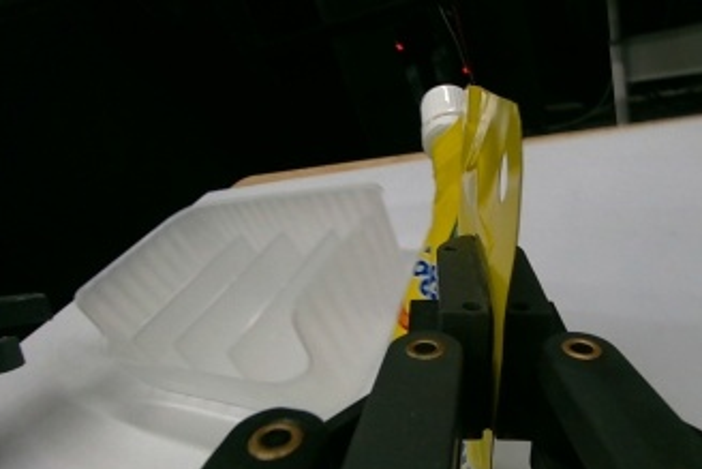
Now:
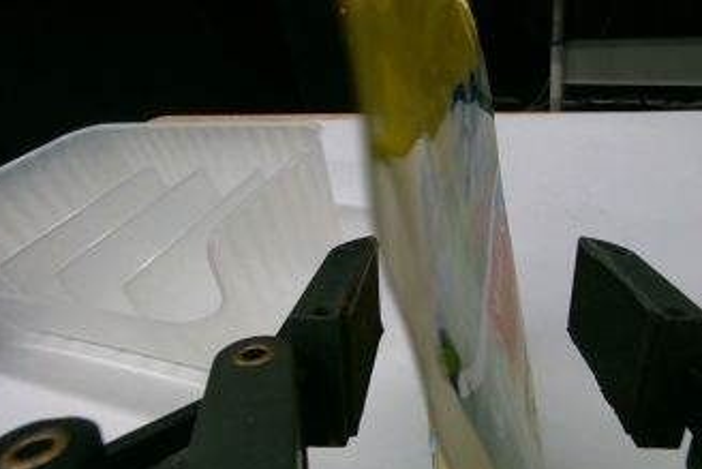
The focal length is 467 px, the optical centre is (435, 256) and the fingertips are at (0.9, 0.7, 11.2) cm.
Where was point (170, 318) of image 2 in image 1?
[267, 378]
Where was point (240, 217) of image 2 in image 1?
[319, 278]
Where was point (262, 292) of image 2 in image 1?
[342, 349]
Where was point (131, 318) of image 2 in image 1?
[236, 379]
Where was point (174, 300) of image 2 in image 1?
[269, 362]
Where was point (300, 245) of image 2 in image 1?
[373, 298]
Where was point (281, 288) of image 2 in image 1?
[360, 342]
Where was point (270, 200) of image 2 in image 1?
[343, 259]
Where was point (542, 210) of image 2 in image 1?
[608, 237]
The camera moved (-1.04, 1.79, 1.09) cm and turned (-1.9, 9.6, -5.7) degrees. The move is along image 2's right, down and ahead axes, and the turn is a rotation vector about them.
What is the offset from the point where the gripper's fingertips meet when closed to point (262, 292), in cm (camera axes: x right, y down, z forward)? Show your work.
Same point in image 1: (342, 349)
Lens distortion: small
Corrected for the turn = (342, 349) rotated by (1.9, -9.6, 5.7) degrees = (249, 323)
Disparity in y = 323 − 292 = 31 px
Pixels from centre = 323 − 256 = 67 px
Depth = (focal length × move down − pixels from centre × move ahead) / disparity = (467 × 1.79 − 67 × 1.09) / 31 = (835.93 − 73.03) / 31 = 762.9 / 31 = 24.6 cm
Right of the camera = (x − centre x) × depth / focal length = (262 − 435) × 24.6 / 467 = -9.1 cm
Down from the camera = (y − centre y) × depth / focal length = (292 − 256) × 24.6 / 467 = 1.9 cm
From the fingertips = (right, down, depth) − fingertips = (-9.1, 1.9, 24.6) − (0.9, 0.7, 11.2) = (-10.0, 1.2, 13.4) cm
Would closing now pinch that exact spot? no
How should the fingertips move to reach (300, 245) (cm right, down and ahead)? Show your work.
Same point in image 1: (373, 298)
Lens distortion: small
Corrected for the turn = (373, 298) rotated by (1.9, -9.6, 5.7) degrees = (288, 273)
Disparity in y = 273 − 245 = 28 px
Pixels from centre = 273 − 256 = 17 px
Depth = (focal length × move down − pixels from centre × move ahead) / disparity = (467 × 1.79 − 17 × 1.09) / 28 = (835.93 − 18.53) / 28 = 817.4 / 28 = 29.2 cm
Right of the camera = (x − centre x) × depth / focal length = (300 − 435) × 29.2 / 467 = -8.4 cm
Down from the camera = (y − centre y) × depth / focal length = (245 − 256) × 29.2 / 467 = -0.7 cm
From the fingertips = (right, down, depth) − fingertips = (-8.4, -0.7, 29.2) − (0.9, 0.7, 11.2) = (-9.3, -1.4, 18.0) cm
Would closing now pinch that exact spot? no
